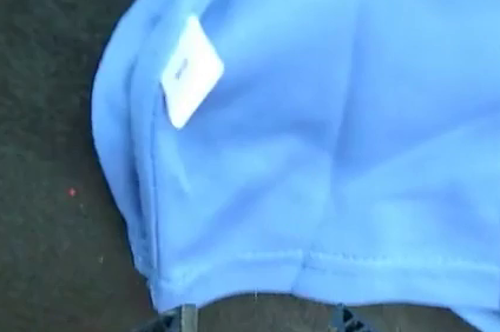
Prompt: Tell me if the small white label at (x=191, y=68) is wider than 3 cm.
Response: no

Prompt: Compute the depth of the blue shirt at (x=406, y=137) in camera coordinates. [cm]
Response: roughly 16 cm

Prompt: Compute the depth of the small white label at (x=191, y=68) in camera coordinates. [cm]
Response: roughly 14 cm

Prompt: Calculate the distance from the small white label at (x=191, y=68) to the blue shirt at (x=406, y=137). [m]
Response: roughly 0.07 m

